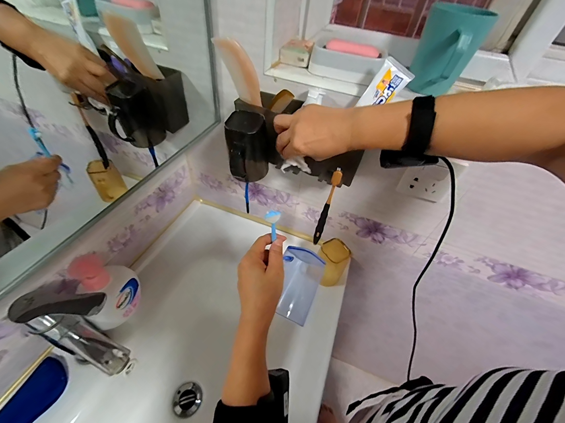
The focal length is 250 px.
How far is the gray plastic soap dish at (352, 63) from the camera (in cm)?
42.5
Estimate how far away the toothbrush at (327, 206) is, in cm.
46.0
